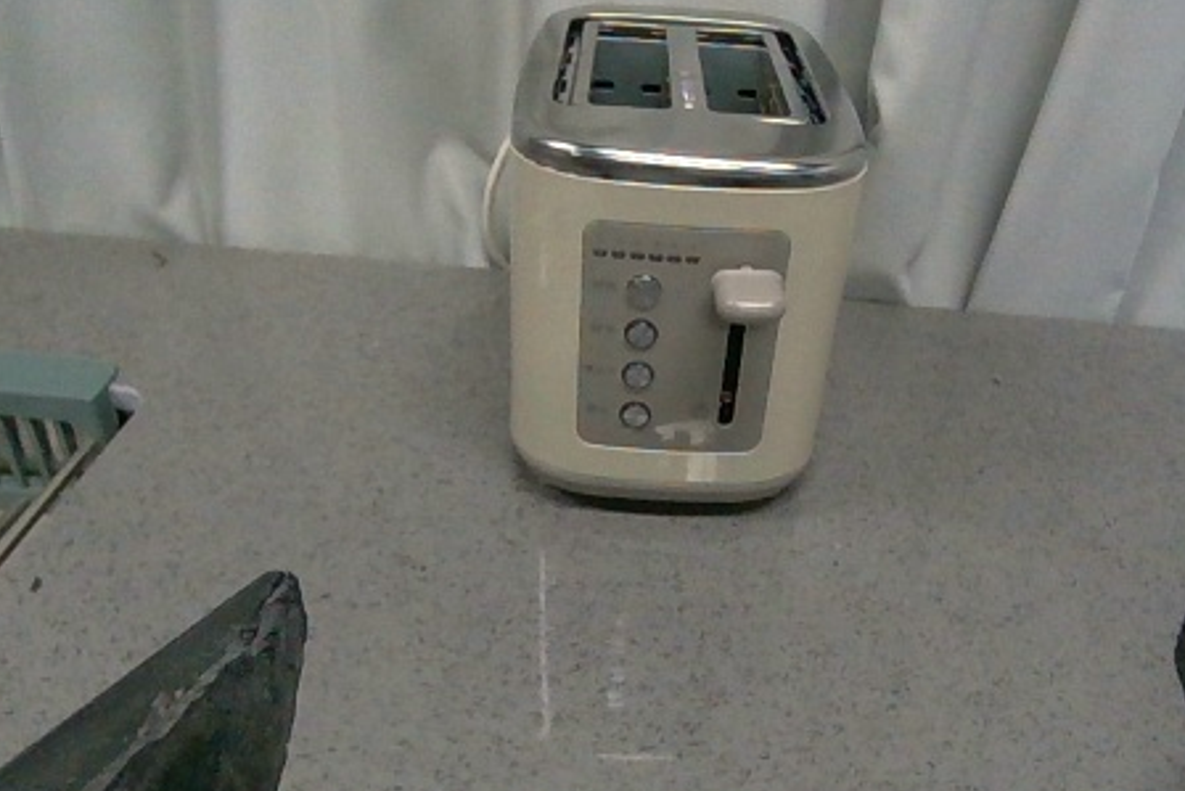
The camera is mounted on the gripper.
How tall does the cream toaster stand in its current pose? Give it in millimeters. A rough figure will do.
191
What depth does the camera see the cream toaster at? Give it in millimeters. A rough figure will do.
417
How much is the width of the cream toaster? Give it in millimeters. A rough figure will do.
143
